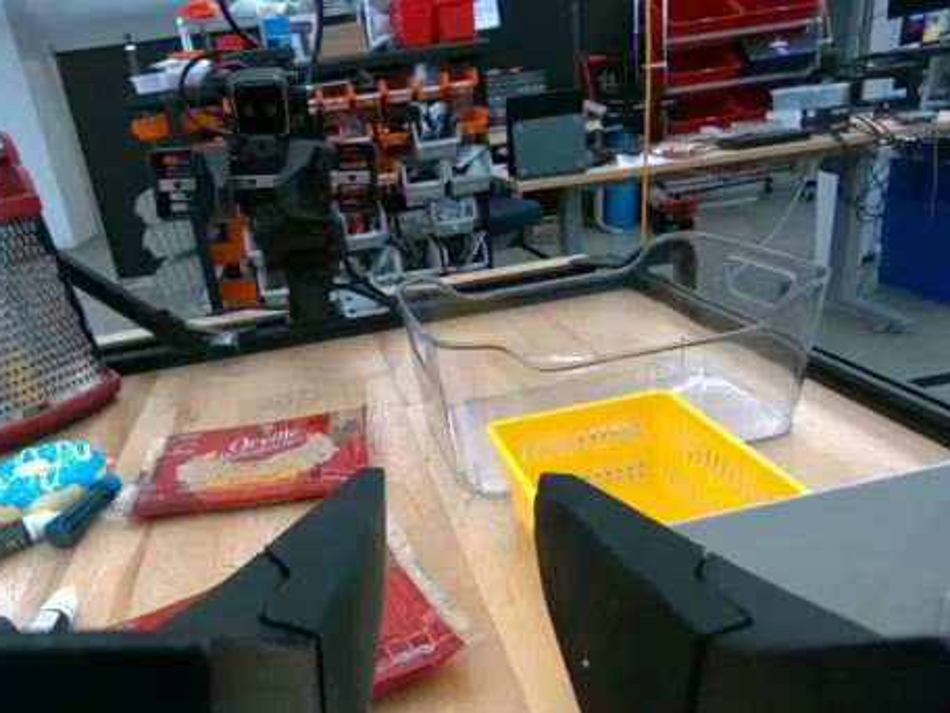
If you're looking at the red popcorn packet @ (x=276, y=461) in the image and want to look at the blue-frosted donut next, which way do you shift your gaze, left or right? left
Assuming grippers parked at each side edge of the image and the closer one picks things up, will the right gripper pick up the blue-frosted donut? no
